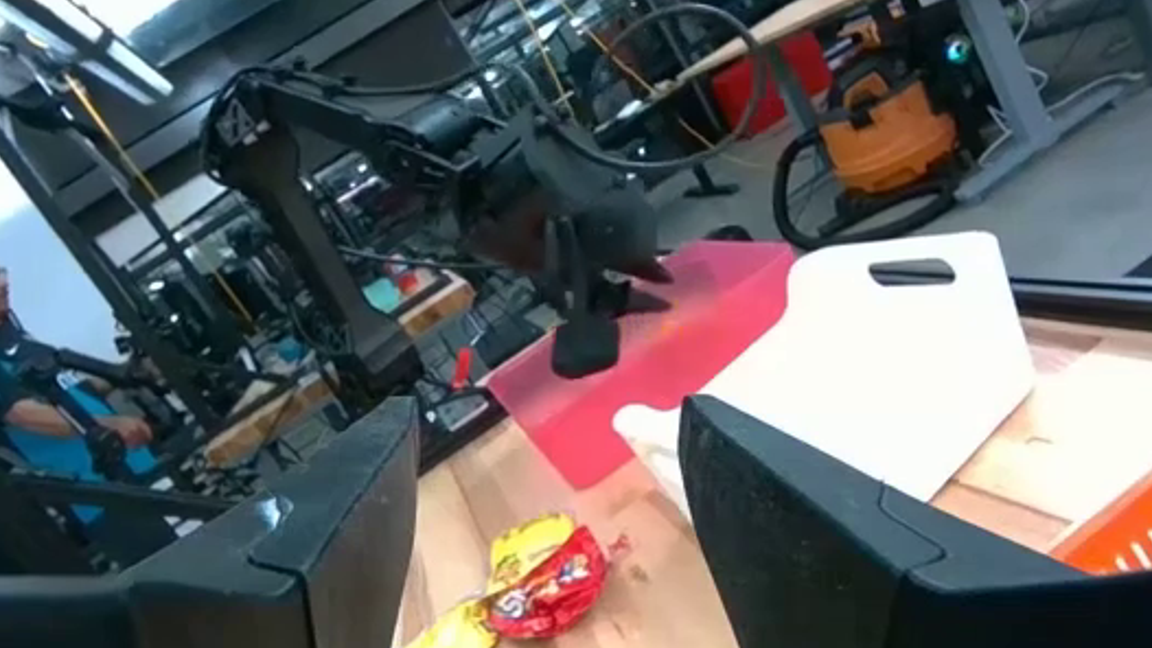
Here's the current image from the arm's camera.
Query: real length of the red packet near (535, 611)?
Result: 0.075 metres.
Query: camera to the orange bin near (1144, 535) distance pls
Result: 0.215 metres.
Query: I need the actual distance from the red packet near (535, 611) to the orange bin near (1144, 535), not the on-screen one.
Result: 0.283 metres.
Query: Depth to the red packet near (535, 611), please.
Result: 0.410 metres.
